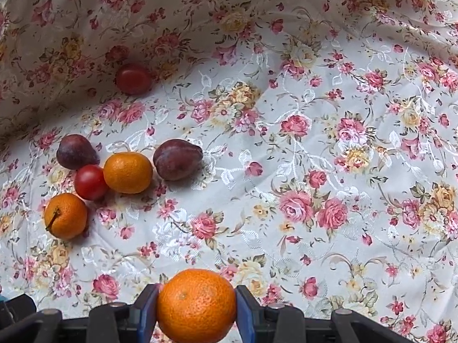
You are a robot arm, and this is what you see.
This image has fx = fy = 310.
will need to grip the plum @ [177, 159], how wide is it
Probably around 4.2 cm.
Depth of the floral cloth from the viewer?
About 27.2 cm.
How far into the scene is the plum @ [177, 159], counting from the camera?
Around 25.7 cm.
